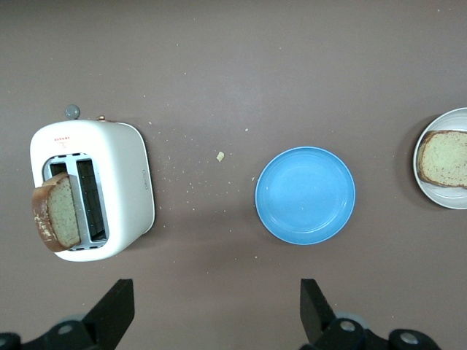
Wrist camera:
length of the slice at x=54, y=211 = 10.1 cm.
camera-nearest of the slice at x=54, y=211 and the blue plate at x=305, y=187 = The slice.
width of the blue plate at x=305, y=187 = 19.8 cm.
